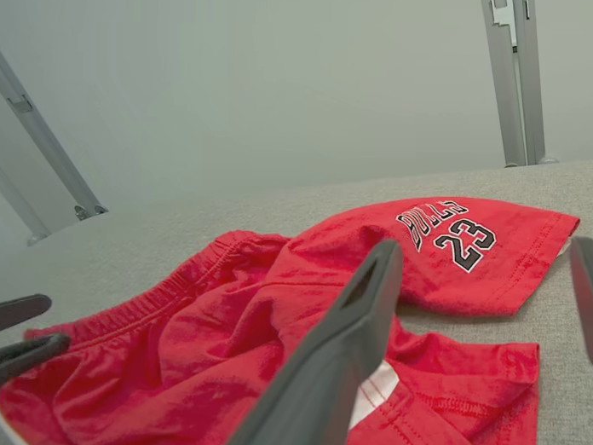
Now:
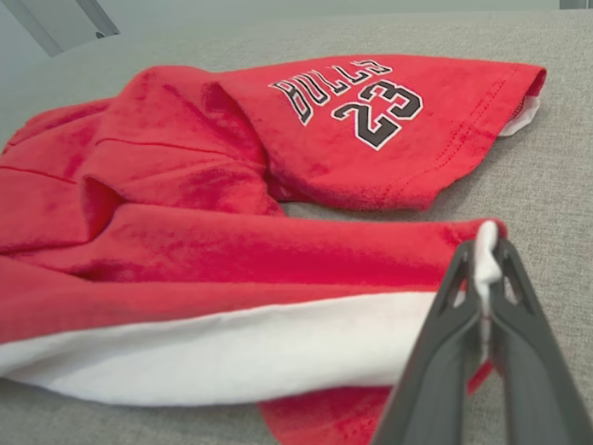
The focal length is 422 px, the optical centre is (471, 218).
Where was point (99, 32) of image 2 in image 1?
[84, 210]
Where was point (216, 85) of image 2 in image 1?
[297, 242]
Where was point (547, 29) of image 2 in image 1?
[508, 183]
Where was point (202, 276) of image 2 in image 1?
hidden
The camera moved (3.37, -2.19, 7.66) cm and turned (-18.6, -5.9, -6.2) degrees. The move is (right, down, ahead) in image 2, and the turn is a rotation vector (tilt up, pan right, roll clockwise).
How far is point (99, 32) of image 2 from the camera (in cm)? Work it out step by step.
Same point in image 1: (84, 210)
Lens distortion: too large to triangulate
Estimated depth ≈ 92.1 cm
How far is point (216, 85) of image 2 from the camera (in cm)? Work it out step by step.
Same point in image 1: (297, 242)
Lens distortion: small
Without the rotation = (297, 242) rotated by (18.6, 5.9, 6.2) degrees = (346, 87)
Shift in x = 346 − 216 = 130 px
Pixels from centre = 346 − 471 = -125 px
Depth = (focal length × move right − pixels from centre × move ahead) ÷ shift = (422 × 3.37 − (-125) × 7.66) ÷ 130 = (1422.14 − (-957.5)) ÷ 130 = 2379.64 ÷ 130 = 18.3 cm
